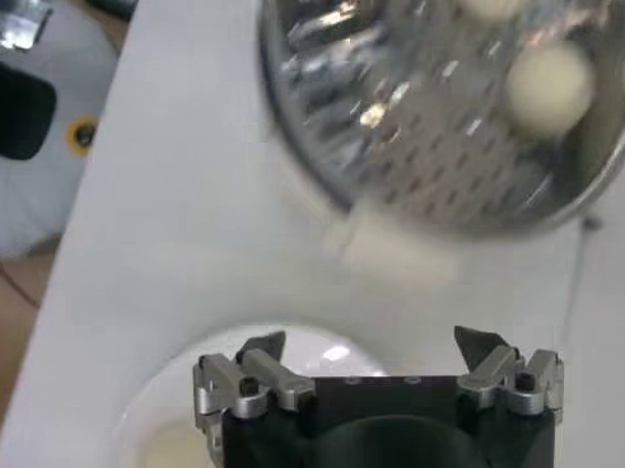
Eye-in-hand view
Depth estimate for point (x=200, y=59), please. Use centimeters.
~46.4 cm.
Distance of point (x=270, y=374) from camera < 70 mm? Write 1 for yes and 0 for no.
0
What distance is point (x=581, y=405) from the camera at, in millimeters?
~473 mm.
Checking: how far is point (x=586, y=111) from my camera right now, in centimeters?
~33.1 cm.
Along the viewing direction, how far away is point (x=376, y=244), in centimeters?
~27.9 cm.
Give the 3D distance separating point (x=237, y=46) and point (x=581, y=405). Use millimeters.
~580 mm.
